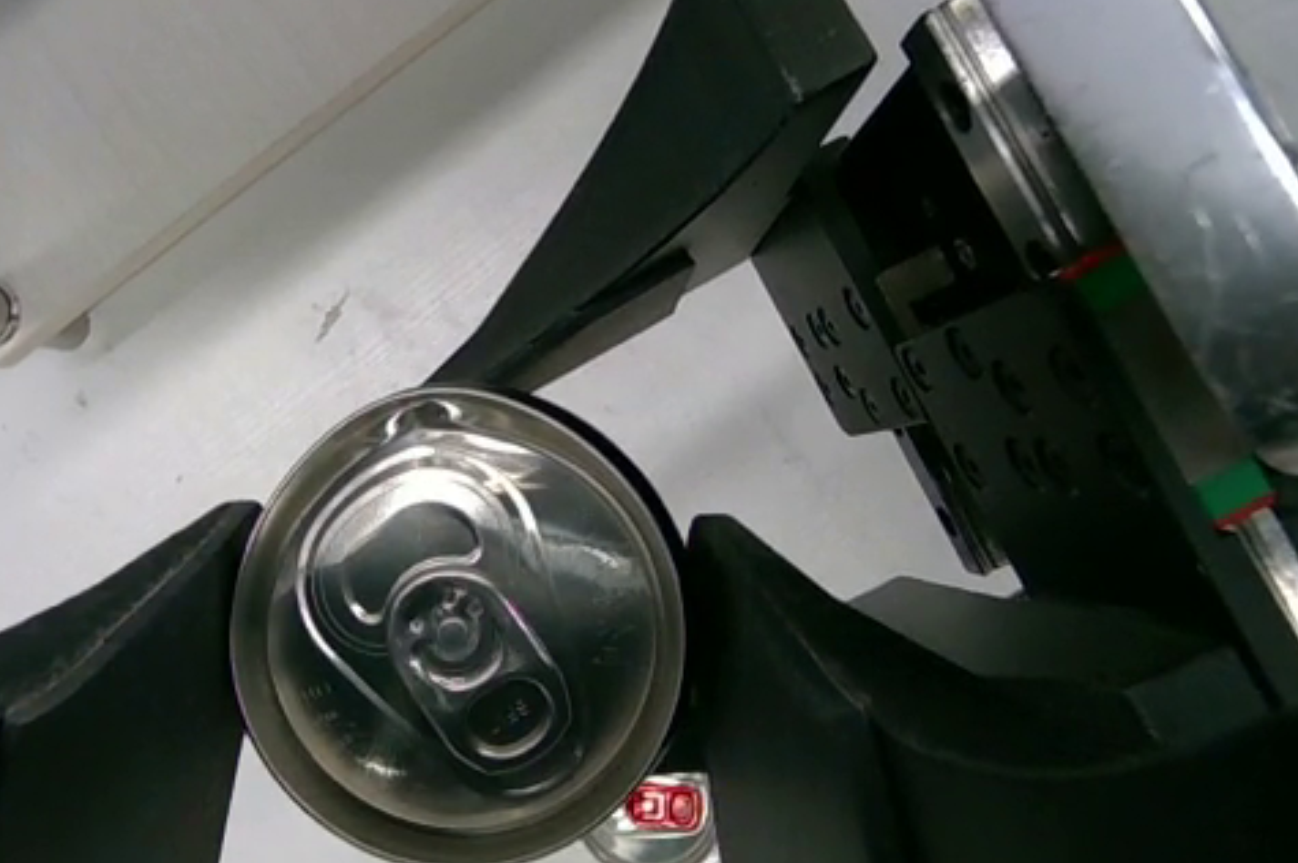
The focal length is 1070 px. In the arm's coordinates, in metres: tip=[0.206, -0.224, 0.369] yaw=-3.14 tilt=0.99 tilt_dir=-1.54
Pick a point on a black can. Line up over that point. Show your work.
Black can: pixel (457, 634)
Going straight down, the gripper lands at: (479, 525)
Error right in the image ≈ 0.000 m
Error up in the image ≈ -0.013 m
Image right, in the arm's axes = (cos(yaw), sin(yaw)) = (cos(-3.14), sin(-3.14)) = (-1.000, -0.002)
Image up, in the arm's axes = (-sin(yaw), cos(yaw)) = (0.002, -1.000)
Move = error right × image right + error up × image up = 0.000 × (-1.000, -0.002) + (-0.013) × (0.002, -1.000) = (0.000, 0.013) m
Target = tip + move = (0.206, -0.224) + (0.000, 0.013) = (0.206, -0.211) m
Distance to move = √(0.000² + 0.013²) = 0.013 m
Lined up to begin with (within 0.02 m)? 0.013 < 0.02, so yes
